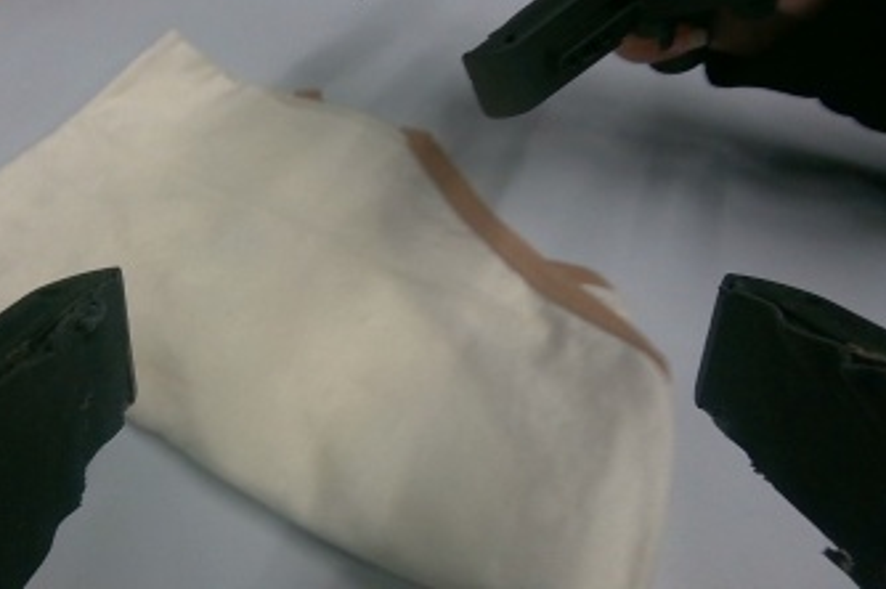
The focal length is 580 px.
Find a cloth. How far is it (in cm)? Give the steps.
Location: (401, 372)
Edges: (48, 136), (662, 516)
Size in the image = √((662 − 48)² + (516 − 136)²) = 722 px
True size ≈ 22.6 cm
Depth = focal length × true size ÷ size in the image = 580 × 22.6 ÷ 722 = 18.2 cm
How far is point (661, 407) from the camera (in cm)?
14.8
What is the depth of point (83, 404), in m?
0.075
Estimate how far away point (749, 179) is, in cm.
26.7
